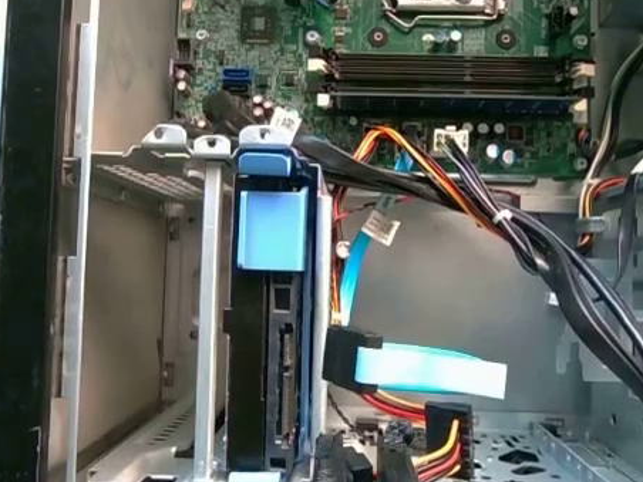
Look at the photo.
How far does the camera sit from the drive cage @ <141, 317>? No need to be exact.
30 cm
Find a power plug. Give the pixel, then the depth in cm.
<444, 428>, 19 cm
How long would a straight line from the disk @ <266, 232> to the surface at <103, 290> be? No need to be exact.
11 cm
